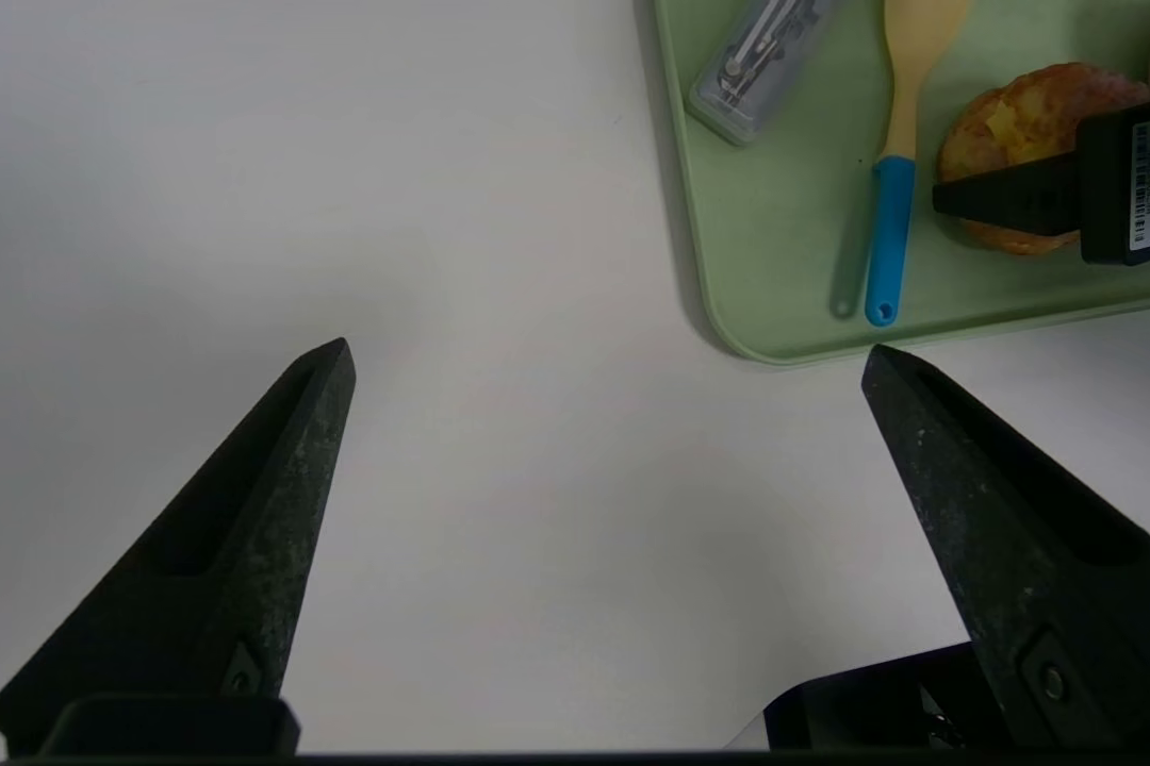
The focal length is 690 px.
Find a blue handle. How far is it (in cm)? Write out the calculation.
Position in the image: (894, 168)
Edges: (883, 325), (896, 157)
Apparent size = √((896 - 883)² + (325 - 157)²) = 169 px
Actual size ≈ 7.5 cm
Distance from the camera = focal length × actual size / apparent size = 690 × 7.5 / 169 = 30.6 cm
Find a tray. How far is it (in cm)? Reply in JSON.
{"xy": [776, 193], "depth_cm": 30.5}
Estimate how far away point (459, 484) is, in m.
0.285
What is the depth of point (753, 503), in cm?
30.3
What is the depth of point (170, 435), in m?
0.271
